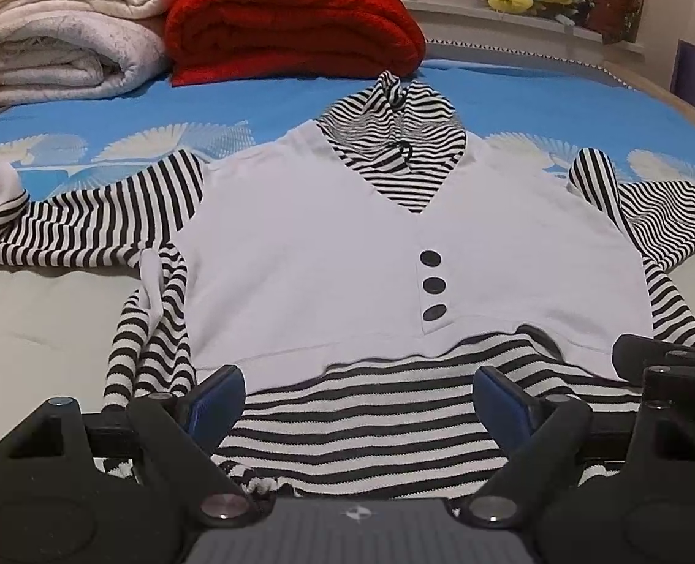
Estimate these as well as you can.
Camera-to-surface at (x=493, y=157) range in m?

0.626

how far past the surface at (x=504, y=496) is the surface at (x=125, y=430), depth-wise
Report lengths in m.

0.020

Let me check the distance from the surface at (x=125, y=430) to the surface at (x=353, y=305). Report lengths in m.

0.306

What's the distance to the surface at (x=353, y=305) from the camera position in m?

0.384

The surface at (x=651, y=285) — depth in m?

0.398

Can you tell how far the surface at (x=314, y=358) is from the camera in m?

0.337

From this vantage point, how far off is the surface at (x=225, y=307) in m?

0.376

Give an estimate of the distance between the surface at (x=225, y=307) and the surface at (x=493, y=157). Report lengths in m.

0.453

